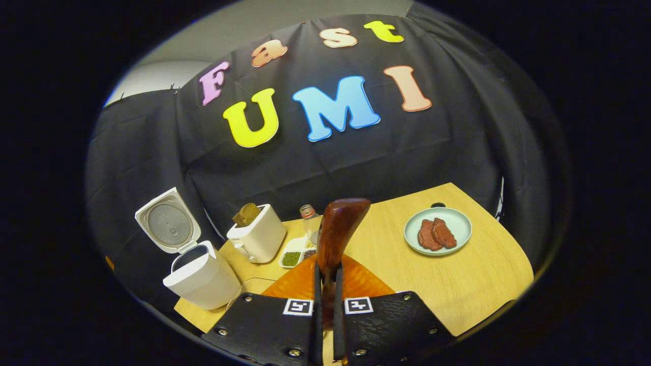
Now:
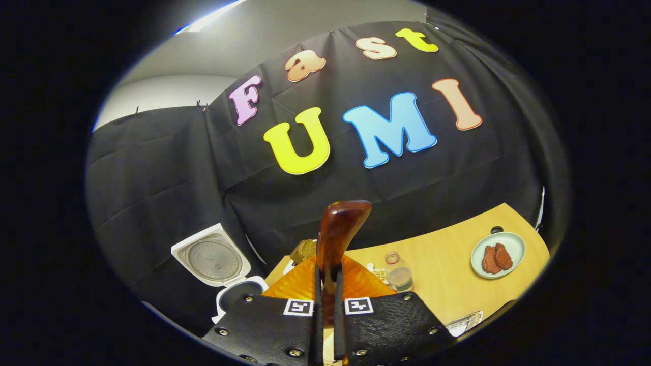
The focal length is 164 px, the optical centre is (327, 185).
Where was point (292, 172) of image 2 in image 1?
[244, 145]
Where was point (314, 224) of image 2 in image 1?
[263, 195]
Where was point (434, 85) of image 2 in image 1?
[386, 71]
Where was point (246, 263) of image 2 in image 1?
[197, 227]
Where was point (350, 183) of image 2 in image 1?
[294, 155]
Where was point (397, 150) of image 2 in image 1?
[340, 126]
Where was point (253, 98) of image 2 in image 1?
[219, 81]
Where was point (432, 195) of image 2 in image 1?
[372, 170]
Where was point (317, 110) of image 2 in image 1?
[271, 90]
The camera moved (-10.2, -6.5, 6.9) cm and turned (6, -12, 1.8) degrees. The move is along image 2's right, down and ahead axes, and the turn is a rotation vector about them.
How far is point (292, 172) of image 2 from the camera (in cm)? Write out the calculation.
In image 1: (244, 145)
Lens distortion: too large to triangulate
Depth by eye: about 79.7 cm
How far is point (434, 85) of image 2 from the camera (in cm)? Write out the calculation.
In image 1: (386, 71)
Lens distortion: too large to triangulate
Depth by eye: about 47.2 cm
